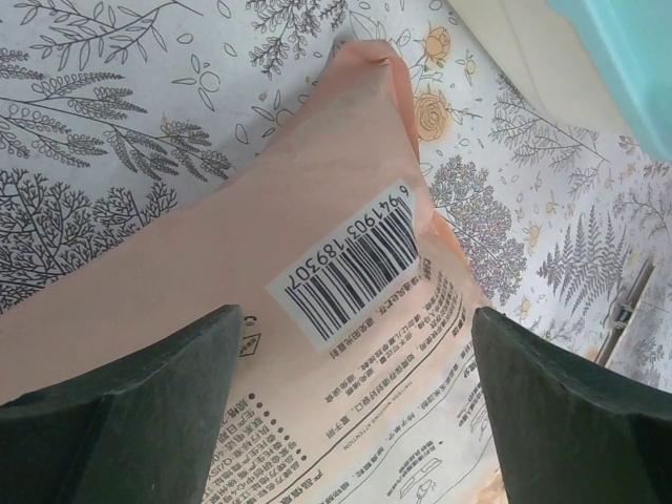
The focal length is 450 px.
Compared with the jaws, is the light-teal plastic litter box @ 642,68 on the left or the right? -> right
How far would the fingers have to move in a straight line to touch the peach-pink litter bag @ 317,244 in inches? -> 1.2 in
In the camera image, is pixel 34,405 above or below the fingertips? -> below
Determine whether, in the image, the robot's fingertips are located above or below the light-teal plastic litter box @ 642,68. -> below
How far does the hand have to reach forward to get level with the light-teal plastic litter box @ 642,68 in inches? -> 4.4 in
